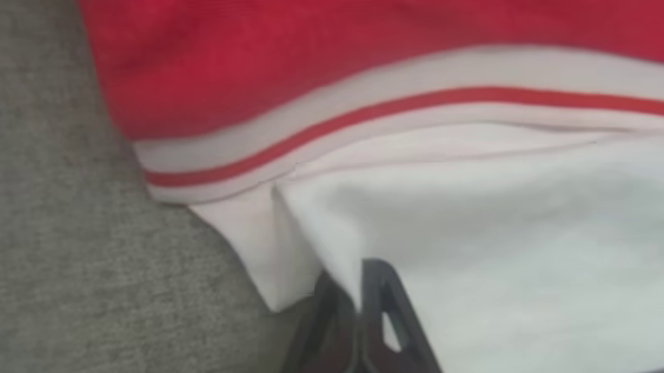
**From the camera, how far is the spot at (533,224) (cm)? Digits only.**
11.5

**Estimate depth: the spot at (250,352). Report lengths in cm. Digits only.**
10.1

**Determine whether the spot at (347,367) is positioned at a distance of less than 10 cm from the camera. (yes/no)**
yes

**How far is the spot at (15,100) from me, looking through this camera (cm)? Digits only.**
10.8

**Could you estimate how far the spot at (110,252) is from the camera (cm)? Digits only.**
10.2

